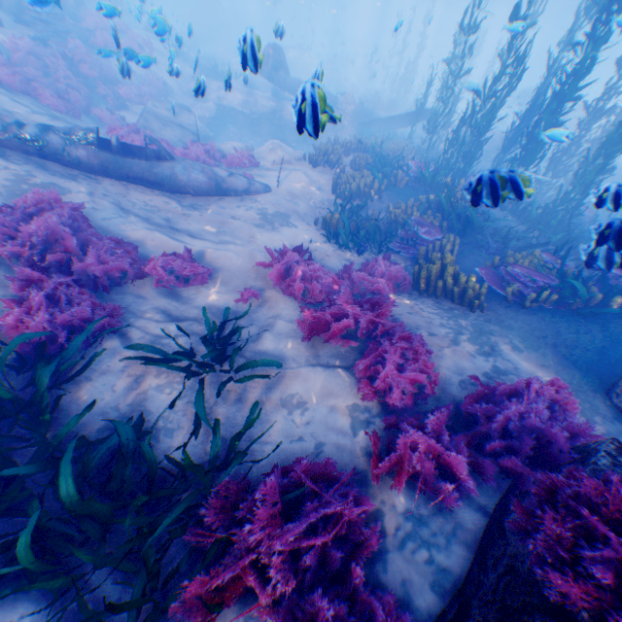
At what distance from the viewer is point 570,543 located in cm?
206

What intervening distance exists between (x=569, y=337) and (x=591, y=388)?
123 cm

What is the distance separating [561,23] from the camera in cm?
4072

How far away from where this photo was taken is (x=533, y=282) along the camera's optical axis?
6379 mm

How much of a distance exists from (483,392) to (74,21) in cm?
2565

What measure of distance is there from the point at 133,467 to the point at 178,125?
13045 mm

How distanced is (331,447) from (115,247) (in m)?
5.33

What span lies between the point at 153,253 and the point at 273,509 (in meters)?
5.66

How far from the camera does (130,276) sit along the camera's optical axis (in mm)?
5672

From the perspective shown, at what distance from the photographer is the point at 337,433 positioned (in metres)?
3.91

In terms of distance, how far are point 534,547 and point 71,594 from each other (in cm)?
375

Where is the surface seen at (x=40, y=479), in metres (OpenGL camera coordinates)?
(-2.83, -1.76, -3.25)

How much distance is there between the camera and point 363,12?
7469cm

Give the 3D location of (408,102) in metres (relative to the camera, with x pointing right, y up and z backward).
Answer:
(11.51, 24.57, -36.66)

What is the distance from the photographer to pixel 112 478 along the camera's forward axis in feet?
10.3

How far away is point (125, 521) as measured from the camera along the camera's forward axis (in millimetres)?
2842

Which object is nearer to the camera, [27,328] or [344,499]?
[344,499]

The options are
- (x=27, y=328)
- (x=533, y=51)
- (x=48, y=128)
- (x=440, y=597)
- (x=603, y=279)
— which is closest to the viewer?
(x=440, y=597)

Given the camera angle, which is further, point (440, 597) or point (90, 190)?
point (90, 190)

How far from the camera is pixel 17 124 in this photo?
7016 millimetres

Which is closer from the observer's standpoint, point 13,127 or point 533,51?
point 13,127

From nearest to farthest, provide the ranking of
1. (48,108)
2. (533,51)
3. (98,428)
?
(98,428) < (48,108) < (533,51)

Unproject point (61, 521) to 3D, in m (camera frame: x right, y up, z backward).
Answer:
(-2.27, -1.91, -2.83)
